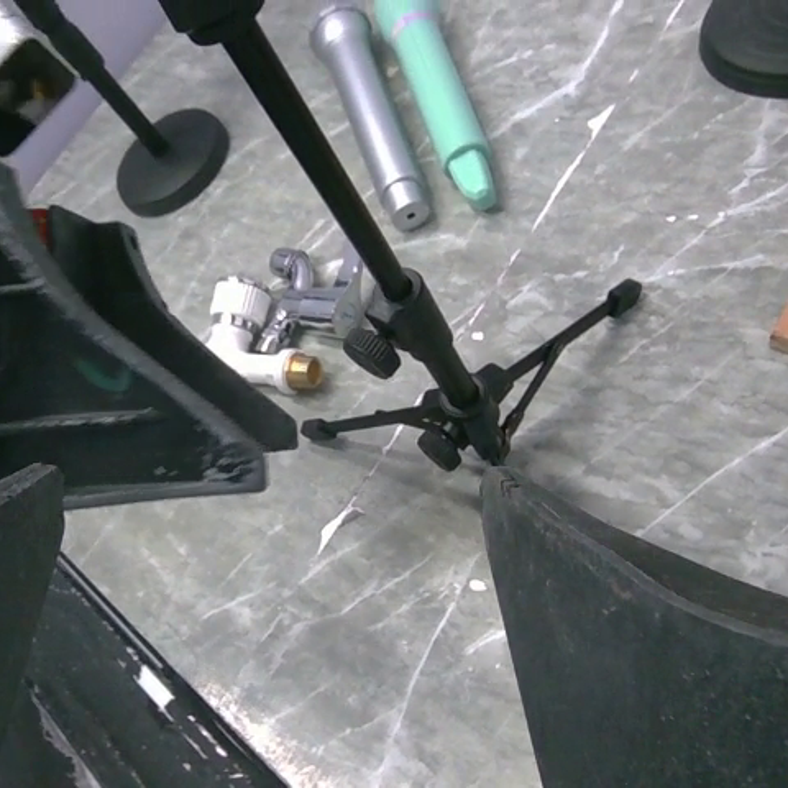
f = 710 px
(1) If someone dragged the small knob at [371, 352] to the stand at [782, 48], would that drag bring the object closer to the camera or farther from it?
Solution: Farther
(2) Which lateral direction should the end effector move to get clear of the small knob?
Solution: Left
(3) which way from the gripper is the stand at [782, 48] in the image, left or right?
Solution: Right
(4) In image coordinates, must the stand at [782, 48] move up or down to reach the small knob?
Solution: Down
